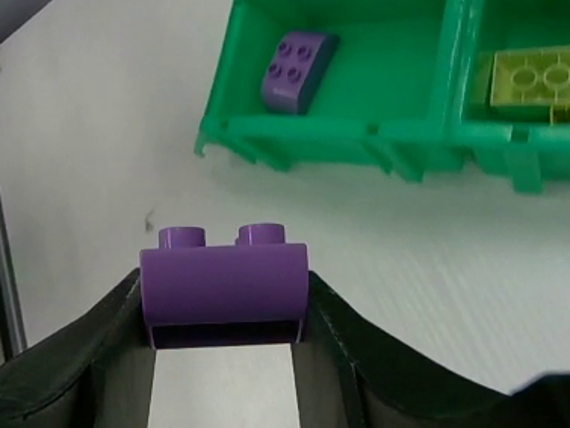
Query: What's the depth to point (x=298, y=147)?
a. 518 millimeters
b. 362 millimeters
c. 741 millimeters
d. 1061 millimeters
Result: b
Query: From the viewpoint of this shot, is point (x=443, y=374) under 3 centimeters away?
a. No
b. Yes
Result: a
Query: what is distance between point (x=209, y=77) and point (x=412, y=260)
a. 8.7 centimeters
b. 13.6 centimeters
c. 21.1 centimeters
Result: c
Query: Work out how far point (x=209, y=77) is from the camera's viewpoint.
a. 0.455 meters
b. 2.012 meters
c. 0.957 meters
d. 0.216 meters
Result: a
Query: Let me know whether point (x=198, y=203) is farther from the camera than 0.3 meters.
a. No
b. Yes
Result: b
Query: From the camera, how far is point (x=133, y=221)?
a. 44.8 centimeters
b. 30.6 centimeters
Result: a
